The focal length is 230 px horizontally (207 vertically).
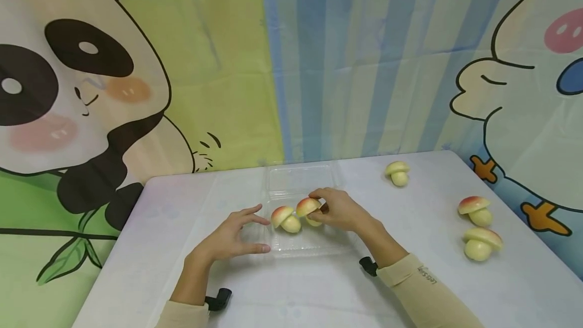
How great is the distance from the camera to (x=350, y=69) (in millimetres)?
553

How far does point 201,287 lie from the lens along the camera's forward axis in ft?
1.333

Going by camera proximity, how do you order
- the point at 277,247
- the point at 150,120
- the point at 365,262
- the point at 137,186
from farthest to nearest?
the point at 137,186 > the point at 150,120 > the point at 277,247 > the point at 365,262

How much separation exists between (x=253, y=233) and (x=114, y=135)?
446mm

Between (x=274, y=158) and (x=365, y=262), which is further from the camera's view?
(x=274, y=158)

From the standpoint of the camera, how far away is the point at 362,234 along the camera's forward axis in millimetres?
431

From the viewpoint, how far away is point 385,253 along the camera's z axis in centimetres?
40.0

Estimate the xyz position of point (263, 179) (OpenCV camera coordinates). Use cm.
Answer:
(-8.6, 5.2, 71.4)

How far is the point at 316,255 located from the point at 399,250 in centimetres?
18.9

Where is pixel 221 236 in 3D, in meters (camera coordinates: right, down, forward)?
(-0.136, 0.159, 0.455)

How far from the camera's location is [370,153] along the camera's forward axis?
2.501 ft

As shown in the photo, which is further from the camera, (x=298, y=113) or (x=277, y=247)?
(x=298, y=113)

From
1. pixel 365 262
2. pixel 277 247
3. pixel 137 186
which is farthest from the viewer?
pixel 137 186

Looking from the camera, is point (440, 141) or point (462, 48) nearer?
point (462, 48)

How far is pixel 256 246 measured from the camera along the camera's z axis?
1.518ft

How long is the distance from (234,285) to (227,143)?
401 mm

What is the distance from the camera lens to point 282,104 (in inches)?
23.77

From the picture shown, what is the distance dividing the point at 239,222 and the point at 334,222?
195 mm

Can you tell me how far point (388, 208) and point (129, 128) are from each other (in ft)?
2.361

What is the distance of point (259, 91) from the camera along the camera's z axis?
0.573 m

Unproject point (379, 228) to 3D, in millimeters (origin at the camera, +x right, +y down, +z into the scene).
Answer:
(162, 131, 433)

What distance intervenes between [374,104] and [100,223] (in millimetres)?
762

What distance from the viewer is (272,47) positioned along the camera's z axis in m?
0.504
